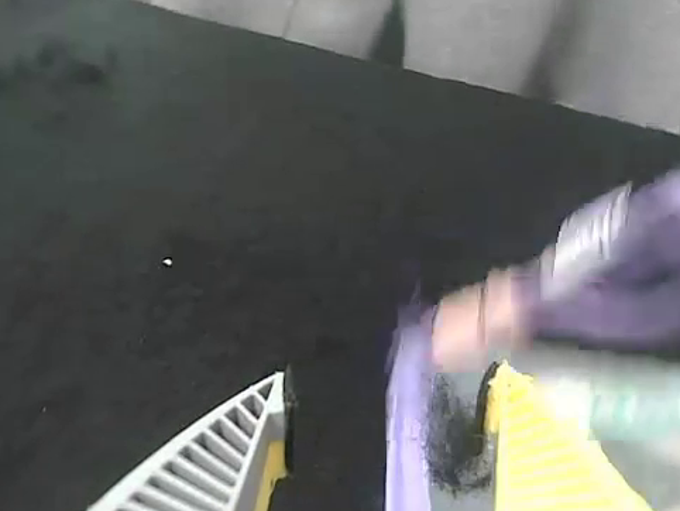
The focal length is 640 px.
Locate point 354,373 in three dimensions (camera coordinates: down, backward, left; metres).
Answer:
(0.061, -0.327, -0.008)

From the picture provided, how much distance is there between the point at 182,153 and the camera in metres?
0.44

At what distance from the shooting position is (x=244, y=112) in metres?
0.47

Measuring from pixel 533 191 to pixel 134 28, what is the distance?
355mm

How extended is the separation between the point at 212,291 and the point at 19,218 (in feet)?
0.43

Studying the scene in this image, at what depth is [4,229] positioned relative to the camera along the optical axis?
1.250 feet

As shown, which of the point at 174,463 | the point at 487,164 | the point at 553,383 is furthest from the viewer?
the point at 487,164

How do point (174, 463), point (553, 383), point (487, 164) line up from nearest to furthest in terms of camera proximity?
point (174, 463) → point (553, 383) → point (487, 164)

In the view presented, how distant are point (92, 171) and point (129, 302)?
0.382 feet

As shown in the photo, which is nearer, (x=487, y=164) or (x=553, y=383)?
(x=553, y=383)

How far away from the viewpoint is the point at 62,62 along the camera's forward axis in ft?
1.65

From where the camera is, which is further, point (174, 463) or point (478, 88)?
point (478, 88)

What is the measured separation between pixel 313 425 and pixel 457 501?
75 mm

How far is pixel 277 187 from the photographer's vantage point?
42.1cm

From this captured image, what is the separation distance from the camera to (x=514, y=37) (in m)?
0.62

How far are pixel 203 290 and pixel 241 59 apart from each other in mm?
241

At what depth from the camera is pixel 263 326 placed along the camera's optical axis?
344 mm

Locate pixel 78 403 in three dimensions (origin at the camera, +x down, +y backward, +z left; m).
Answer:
(0.070, -0.307, 0.125)

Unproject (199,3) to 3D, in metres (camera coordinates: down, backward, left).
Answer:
(-0.255, -0.660, 0.142)

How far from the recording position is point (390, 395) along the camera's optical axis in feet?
1.04

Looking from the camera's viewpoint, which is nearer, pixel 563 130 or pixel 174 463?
pixel 174 463

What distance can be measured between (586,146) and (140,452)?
368mm

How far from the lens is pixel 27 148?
0.43 metres
